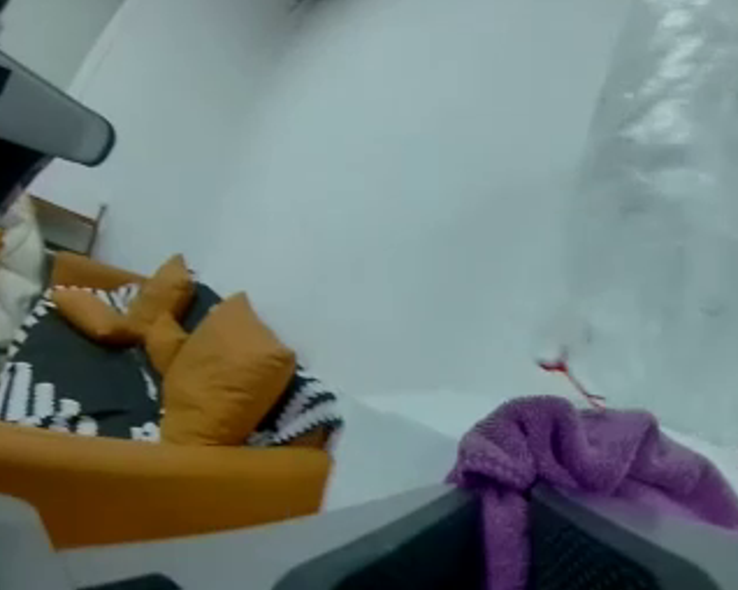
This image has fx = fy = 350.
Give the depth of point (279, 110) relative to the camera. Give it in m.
1.70 m

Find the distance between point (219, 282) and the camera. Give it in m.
1.63 m

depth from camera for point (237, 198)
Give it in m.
1.73 m

